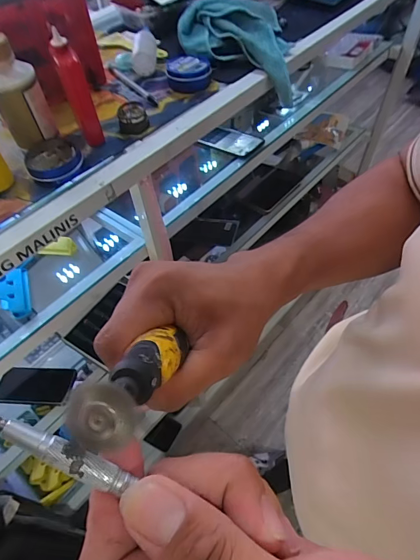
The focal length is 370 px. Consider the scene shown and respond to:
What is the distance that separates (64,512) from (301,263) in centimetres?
90.3

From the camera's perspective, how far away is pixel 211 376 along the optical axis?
0.205 m

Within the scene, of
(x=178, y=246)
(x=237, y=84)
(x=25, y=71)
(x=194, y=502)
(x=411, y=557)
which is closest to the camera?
(x=194, y=502)

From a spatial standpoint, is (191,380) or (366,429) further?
(366,429)

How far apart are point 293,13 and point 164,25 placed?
226 mm

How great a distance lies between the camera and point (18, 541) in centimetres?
59.6

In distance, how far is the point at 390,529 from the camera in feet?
0.657

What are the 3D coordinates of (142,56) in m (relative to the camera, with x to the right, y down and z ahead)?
(-0.093, -0.310, 0.511)

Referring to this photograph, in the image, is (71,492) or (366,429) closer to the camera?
(366,429)

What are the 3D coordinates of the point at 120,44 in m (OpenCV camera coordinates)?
(-0.145, -0.378, 0.595)

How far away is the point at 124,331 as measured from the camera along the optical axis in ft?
0.641

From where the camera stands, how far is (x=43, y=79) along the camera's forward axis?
1.678 ft

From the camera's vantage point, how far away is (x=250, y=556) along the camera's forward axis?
0.108 m

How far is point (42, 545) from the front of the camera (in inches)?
24.89

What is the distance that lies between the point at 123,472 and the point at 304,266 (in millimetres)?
193

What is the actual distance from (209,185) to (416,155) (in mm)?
442

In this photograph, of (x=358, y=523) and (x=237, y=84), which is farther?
(x=237, y=84)

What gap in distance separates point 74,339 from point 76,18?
1.906ft

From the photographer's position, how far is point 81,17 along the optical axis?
456 millimetres

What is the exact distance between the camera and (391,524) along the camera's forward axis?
0.201m

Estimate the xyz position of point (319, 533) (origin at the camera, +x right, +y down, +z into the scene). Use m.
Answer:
(0.080, 0.185, 0.270)

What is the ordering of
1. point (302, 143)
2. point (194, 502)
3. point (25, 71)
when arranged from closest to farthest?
point (194, 502), point (25, 71), point (302, 143)

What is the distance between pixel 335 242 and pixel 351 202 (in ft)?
0.198
